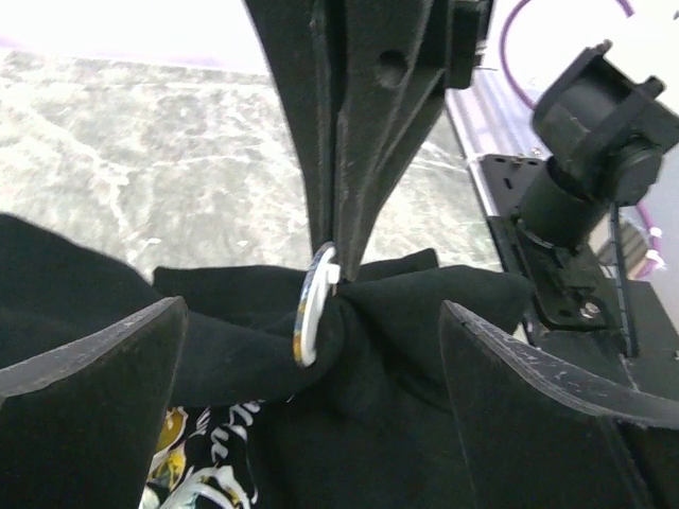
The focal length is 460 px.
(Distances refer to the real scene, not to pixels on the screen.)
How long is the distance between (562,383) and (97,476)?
0.094 metres

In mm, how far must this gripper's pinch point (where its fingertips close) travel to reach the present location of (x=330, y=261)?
20

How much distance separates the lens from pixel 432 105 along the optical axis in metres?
0.170

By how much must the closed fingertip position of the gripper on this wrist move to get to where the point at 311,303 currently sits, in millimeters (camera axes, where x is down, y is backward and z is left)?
(-2, -4, 0)

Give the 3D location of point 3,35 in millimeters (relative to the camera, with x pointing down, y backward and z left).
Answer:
(-247, -503, 378)

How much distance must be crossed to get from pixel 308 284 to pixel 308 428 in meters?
0.150

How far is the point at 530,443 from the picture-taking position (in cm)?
8.2

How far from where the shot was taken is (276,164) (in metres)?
0.425

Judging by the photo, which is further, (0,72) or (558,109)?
(0,72)

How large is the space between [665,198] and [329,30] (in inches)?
19.52

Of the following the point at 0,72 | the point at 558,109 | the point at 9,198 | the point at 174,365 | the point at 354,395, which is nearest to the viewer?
the point at 174,365

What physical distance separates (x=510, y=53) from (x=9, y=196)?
574 mm

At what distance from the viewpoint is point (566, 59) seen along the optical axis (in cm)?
59.7

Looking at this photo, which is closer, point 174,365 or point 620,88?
point 174,365

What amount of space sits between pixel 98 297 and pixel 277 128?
0.803ft

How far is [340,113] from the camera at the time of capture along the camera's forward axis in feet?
0.432

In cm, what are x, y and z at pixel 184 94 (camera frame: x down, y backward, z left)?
(-16.7, -47.6, 16.3)

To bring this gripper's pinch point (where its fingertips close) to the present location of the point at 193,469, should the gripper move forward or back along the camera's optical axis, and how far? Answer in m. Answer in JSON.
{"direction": "forward", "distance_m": 0.091}

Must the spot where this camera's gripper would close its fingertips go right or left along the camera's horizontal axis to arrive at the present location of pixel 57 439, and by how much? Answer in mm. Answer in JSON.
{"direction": "left", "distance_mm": 41}

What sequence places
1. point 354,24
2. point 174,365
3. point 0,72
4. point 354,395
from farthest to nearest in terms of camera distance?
point 0,72 > point 354,395 > point 174,365 > point 354,24

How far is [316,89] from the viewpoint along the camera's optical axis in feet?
0.417

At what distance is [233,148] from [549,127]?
0.270m

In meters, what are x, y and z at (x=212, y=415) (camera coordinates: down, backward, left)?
(0.093, -0.263, 0.074)

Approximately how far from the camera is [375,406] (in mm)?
283

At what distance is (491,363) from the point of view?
102 millimetres

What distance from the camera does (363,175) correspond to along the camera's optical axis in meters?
0.141

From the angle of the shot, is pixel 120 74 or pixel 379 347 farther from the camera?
pixel 120 74
